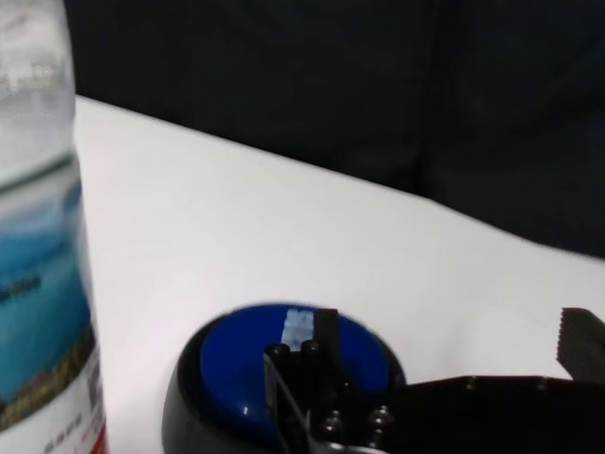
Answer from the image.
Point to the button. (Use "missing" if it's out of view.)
<245, 372>
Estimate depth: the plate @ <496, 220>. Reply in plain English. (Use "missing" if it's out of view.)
missing
